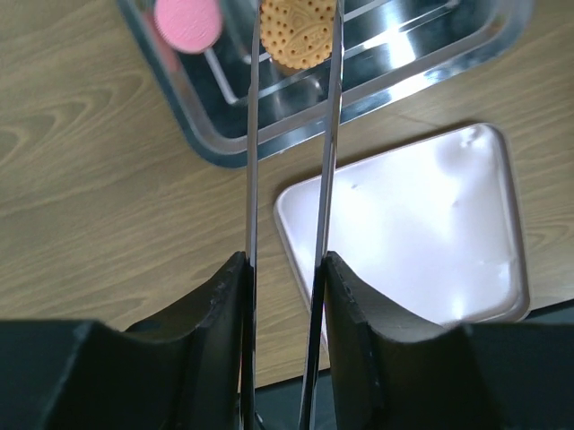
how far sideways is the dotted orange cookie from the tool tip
right 8mm

